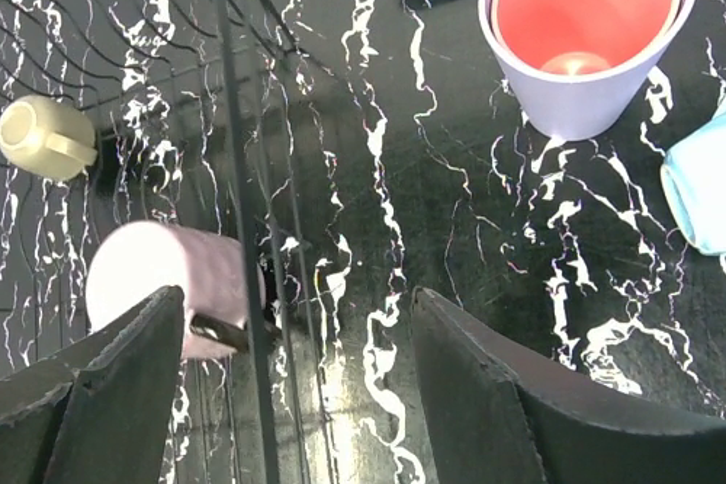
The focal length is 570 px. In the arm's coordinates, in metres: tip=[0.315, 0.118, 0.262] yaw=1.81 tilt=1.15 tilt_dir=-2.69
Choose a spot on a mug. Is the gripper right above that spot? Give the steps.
Mug: pixel (47, 135)
Going straight down, the gripper lands at: (459, 339)
Offset right in the image ≈ -0.292 m
Offset up in the image ≈ 0.161 m
Image right, in the arm's axes = (cos(yaw), sin(yaw)) = (cos(1.81), sin(1.81)) = (-0.237, 0.972)
Image up, in the arm's axes = (-sin(yaw), cos(yaw)) = (-0.972, -0.237)
Move = offset right × image right + offset up × image up = -0.292 × (-0.237, 0.972) + 0.161 × (-0.972, -0.237) = (-0.087, -0.322) m
Goal = tip + move = (0.315, 0.118) + (-0.087, -0.322) = (0.228, -0.204) m
Distance to move = √((-0.087)² + (-0.322)²) = 0.334 m
Lined up (within 0.02 m)? 0.334 ≥ 0.02, so no
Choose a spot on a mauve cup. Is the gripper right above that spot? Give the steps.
Mauve cup: pixel (569, 106)
Going straight down, the gripper lands at: (459, 339)
Offset right in the image ≈ 0.078 m
Offset up in the image ≈ 0.110 m
Image right, in the arm's axes = (cos(yaw), sin(yaw)) = (cos(1.81), sin(1.81)) = (-0.237, 0.972)
Image up, in the arm's axes = (-sin(yaw), cos(yaw)) = (-0.972, -0.237)
Move = offset right × image right + offset up × image up = 0.078 × (-0.237, 0.972) + 0.110 × (-0.972, -0.237) = (-0.125, 0.050) m
Goal = tip + move = (0.315, 0.118) + (-0.125, 0.050) = (0.190, 0.168) m
Distance to move = √((-0.125)² + 0.050²) = 0.135 m
Lined up (within 0.02 m)? 0.135 ≥ 0.02, so no
